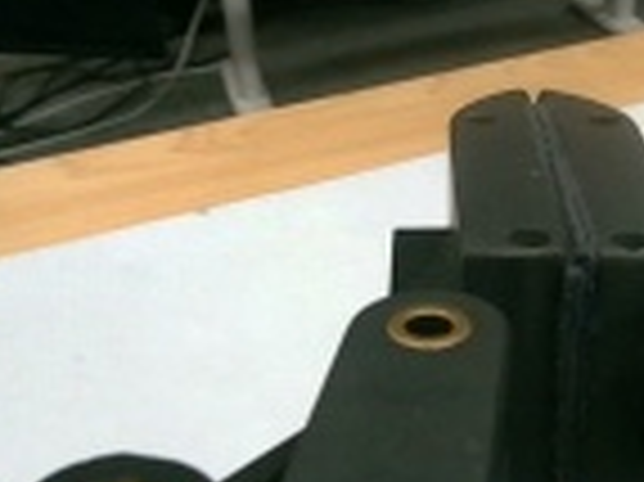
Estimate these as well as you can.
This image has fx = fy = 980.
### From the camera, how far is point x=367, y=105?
approximately 46.4cm

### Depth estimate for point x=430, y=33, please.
approximately 201.0cm

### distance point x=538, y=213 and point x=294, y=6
approximately 214.7cm

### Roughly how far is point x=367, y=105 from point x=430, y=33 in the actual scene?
approximately 160.1cm

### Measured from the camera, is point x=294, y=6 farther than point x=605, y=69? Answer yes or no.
yes

